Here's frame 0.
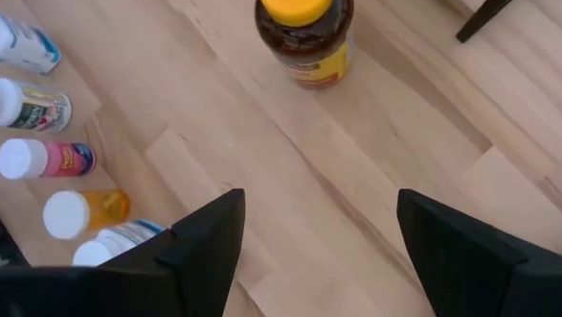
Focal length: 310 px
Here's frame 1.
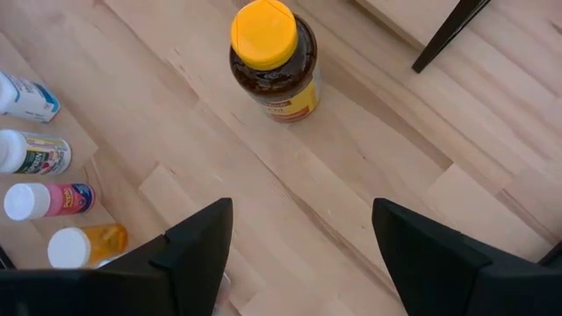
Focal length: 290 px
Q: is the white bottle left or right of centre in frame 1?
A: left
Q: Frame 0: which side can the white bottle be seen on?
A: left
